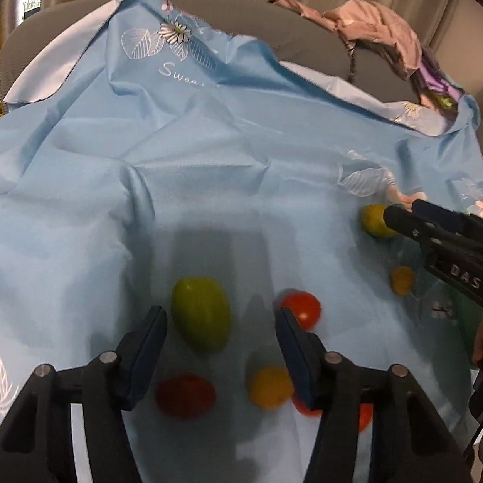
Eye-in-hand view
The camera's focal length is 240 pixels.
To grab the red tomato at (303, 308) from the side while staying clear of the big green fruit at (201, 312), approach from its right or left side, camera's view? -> right
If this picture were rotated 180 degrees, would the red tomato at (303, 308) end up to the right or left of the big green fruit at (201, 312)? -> left
